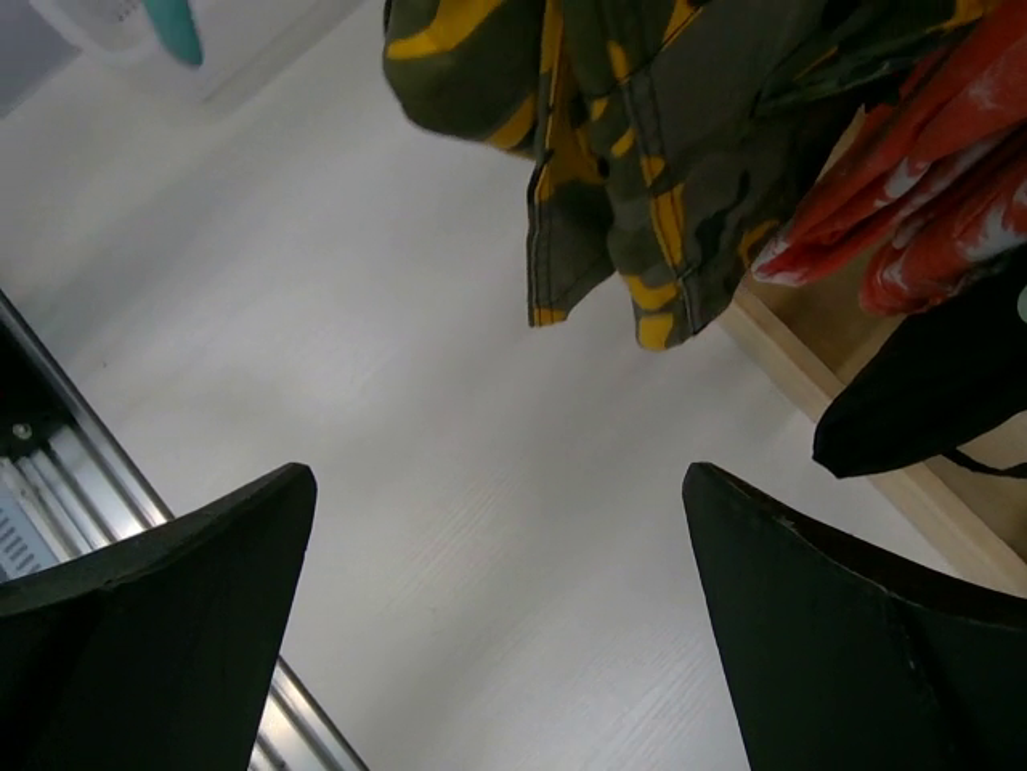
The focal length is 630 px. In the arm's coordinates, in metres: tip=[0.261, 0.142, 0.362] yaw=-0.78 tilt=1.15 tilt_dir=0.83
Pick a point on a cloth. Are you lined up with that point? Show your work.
Cloth: pixel (953, 196)
Going straight down, the gripper lands at: (539, 540)
Error right in the image ≈ 0.191 m
Error up in the image ≈ 0.137 m
Image right, in the arm's axes = (cos(yaw), sin(yaw)) = (cos(-0.78), sin(-0.78)) = (0.711, -0.703)
Image up, in the arm's axes = (-sin(yaw), cos(yaw)) = (0.703, 0.711)
Move = error right × image right + error up × image up = 0.191 × (0.711, -0.703) + 0.137 × (0.703, 0.711) = (0.232, -0.037) m
New position = tip + move = (0.261, 0.142) + (0.232, -0.037) = (0.493, 0.105) m
Length of the move = √(0.232² + (-0.037)²) = 0.235 m
Lined up (within 0.02 m)? 0.235 ≥ 0.02, so no
